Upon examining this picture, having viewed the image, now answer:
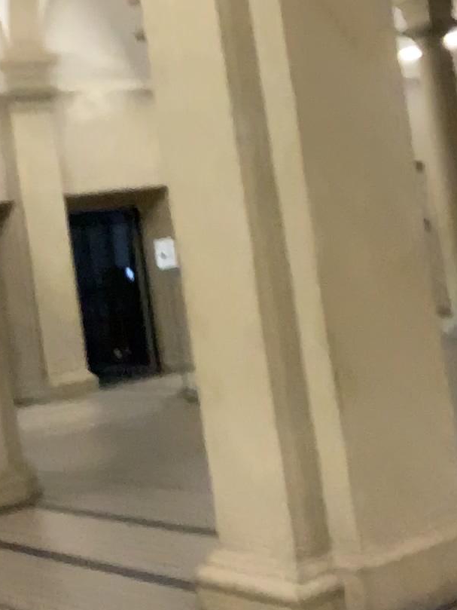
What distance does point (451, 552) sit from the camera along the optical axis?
5035 millimetres

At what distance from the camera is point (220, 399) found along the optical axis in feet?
16.5

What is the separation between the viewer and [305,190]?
480 centimetres

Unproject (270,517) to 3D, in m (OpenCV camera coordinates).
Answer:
(0.17, 0.85, 4.95)

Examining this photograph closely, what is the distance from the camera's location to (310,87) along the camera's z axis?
4.83m

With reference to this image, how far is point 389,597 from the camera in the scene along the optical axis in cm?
490

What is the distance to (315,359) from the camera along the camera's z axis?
480cm

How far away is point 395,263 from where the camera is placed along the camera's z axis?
4.87 metres

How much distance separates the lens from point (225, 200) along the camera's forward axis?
4.82m

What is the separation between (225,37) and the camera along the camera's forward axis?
485 centimetres
